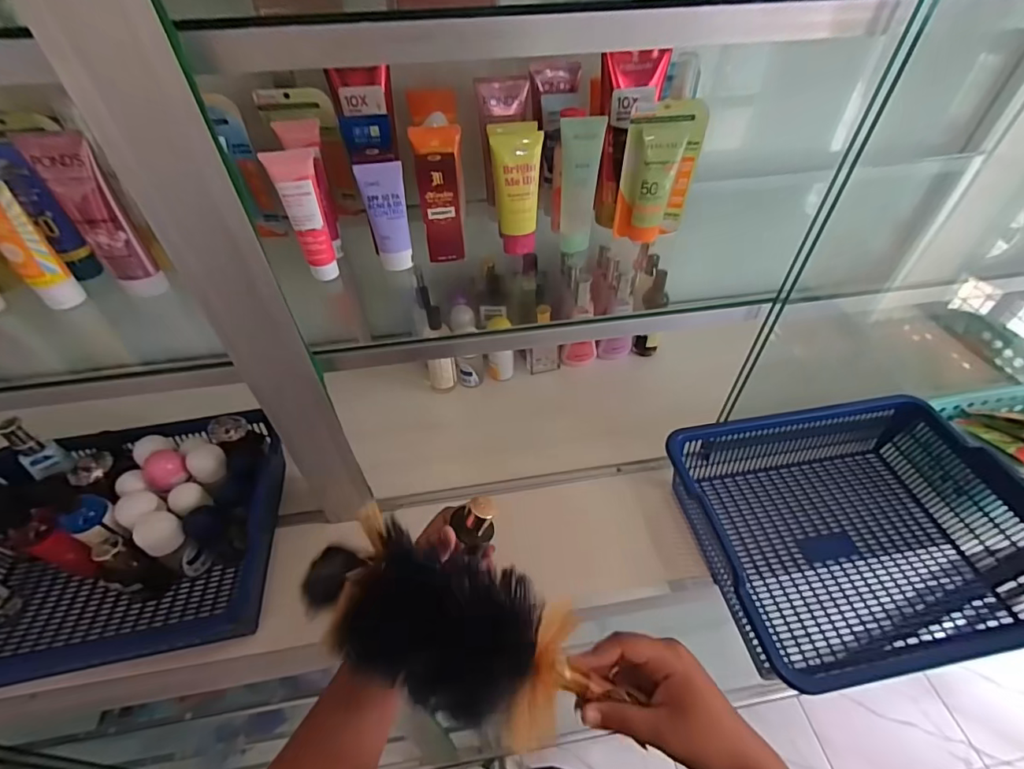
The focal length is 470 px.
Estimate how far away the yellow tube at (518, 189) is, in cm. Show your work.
Opposite edges: (513, 122), (526, 254)
Real size ≈ 14.3 cm
Apparent size = √((526 − 513)² + (254 − 122)²) = 133 px
Depth = focal length × real size ÷ apparent size = 470 × 14.3 ÷ 133 = 50.5 cm
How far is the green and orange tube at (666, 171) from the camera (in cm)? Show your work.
Opposite edges: (673, 100), (647, 243)
Real size ≈ 15.6 cm
Apparent size = √((673 − 647)² + (243 − 100)²) = 145 px
Depth = focal length × real size ÷ apparent size = 470 × 15.6 ÷ 145 = 50.6 cm
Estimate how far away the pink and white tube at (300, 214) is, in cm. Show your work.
Opposite edges: (279, 150), (338, 276)
Real size ≈ 13.9 cm
Apparent size = √((338 − 279)² + (276 − 150)²) = 139 px
Depth = focal length × real size ÷ apparent size = 470 × 13.9 ÷ 139 = 47.0 cm
